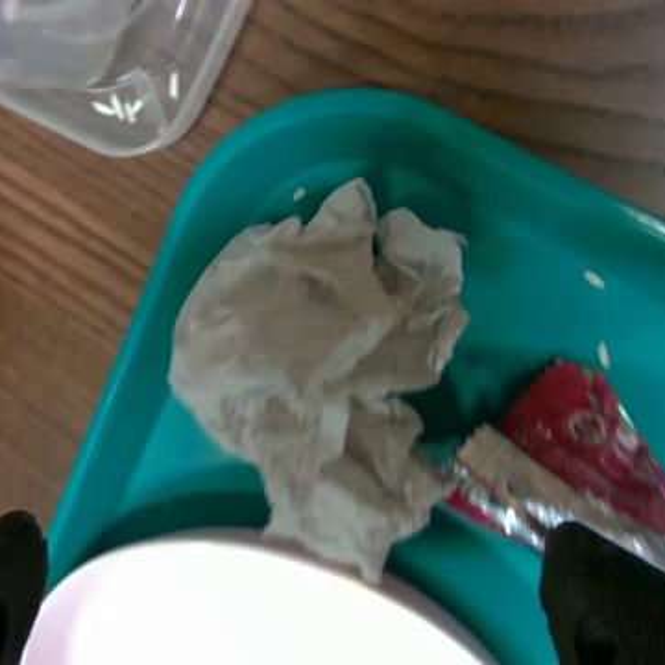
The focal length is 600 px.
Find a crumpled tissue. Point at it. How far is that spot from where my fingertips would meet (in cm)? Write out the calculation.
Where the fingertips would meet: at (289, 546), depth ≈ 9.5 cm
Crumpled tissue: at (322, 361), depth ≈ 11.7 cm
Forward = object depth − fingertip depth = 11.7 − 9.5 = 2.2 cm
Right of the fingertips ≈ 0.6 cm
Down from the fingertips ≈ -2.8 cm
Distance = √(forward² + right² + down²) = √(2.2² + 0.6² + (-2.8)²) = 3.6 cm
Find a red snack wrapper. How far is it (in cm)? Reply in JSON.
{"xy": [610, 453], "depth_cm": 13.5}
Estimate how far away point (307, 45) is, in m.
0.147
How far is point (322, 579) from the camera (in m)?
0.173
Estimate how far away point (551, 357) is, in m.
0.147
